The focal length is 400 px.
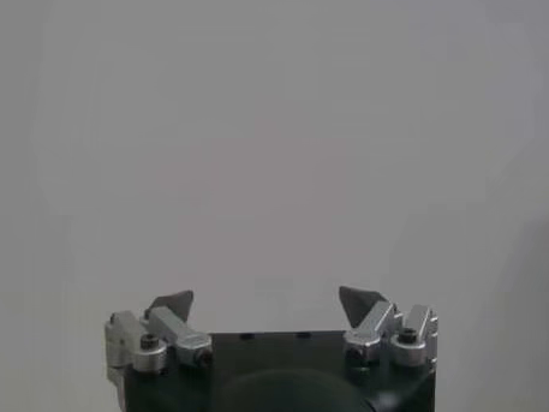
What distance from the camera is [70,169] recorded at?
19.10 inches

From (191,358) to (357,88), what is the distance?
1.618ft

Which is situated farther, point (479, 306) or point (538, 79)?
point (538, 79)

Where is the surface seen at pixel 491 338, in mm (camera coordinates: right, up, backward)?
(279, -169, -514)

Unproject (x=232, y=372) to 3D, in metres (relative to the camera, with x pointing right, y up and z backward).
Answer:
(-0.015, -0.061, -0.143)

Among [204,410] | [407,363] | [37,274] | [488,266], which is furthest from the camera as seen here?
[488,266]

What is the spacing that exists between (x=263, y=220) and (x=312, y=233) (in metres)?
0.07

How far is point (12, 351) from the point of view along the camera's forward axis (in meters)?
0.44

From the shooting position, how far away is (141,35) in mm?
525

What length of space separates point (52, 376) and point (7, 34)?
434mm

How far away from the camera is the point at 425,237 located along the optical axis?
0.53 m

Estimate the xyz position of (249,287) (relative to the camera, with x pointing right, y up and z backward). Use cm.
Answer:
(-3.2, -10.1, -48.8)

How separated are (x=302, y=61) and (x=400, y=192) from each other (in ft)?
0.74

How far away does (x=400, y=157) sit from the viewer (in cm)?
55.1

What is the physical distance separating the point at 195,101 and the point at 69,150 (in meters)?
0.17

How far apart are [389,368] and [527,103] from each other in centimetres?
59.7

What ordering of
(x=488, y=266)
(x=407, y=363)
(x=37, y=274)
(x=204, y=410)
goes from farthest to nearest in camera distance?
(x=488, y=266), (x=37, y=274), (x=407, y=363), (x=204, y=410)

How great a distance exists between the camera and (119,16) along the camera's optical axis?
0.52 meters

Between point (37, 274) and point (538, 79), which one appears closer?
point (37, 274)

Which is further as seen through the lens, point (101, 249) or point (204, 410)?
point (101, 249)

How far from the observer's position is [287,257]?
19.75 inches

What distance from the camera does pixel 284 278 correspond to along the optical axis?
49.6 centimetres

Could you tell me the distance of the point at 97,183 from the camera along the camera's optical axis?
487mm
